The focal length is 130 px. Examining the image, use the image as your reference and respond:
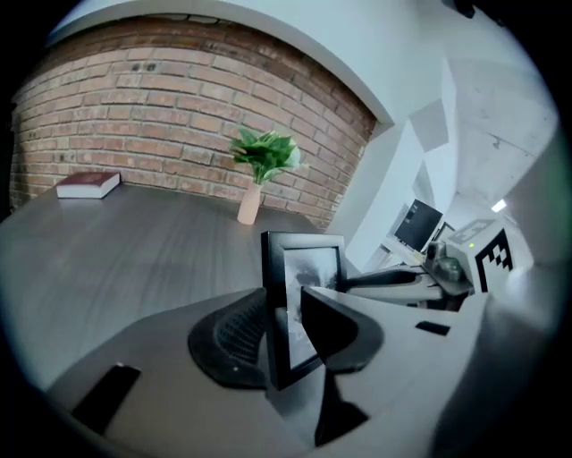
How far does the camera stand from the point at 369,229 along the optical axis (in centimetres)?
73.2

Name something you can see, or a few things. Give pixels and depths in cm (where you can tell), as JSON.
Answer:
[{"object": "monitor", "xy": [418, 225]}, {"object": "dark red book", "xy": [88, 186]}, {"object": "green plant", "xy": [260, 174], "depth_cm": 36.7}]

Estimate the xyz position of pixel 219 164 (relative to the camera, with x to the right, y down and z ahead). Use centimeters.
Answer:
(-24.9, -23.9, 46.6)

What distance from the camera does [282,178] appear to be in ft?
1.956

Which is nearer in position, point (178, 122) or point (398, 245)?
point (178, 122)

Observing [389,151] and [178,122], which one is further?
[389,151]

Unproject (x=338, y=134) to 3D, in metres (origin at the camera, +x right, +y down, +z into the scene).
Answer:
(0.271, -0.456, 0.571)

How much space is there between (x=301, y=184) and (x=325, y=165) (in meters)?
0.164

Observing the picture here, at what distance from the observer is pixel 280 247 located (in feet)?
0.363

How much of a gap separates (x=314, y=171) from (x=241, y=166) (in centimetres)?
34.6

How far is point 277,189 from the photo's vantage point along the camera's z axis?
0.613m

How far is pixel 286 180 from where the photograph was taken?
1.989 ft

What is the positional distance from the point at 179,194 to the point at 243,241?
0.344m

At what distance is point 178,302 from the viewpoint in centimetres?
15.5

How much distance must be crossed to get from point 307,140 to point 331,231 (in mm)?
557

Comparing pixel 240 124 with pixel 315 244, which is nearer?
pixel 315 244

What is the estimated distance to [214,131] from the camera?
398 mm

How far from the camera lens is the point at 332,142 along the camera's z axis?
586mm
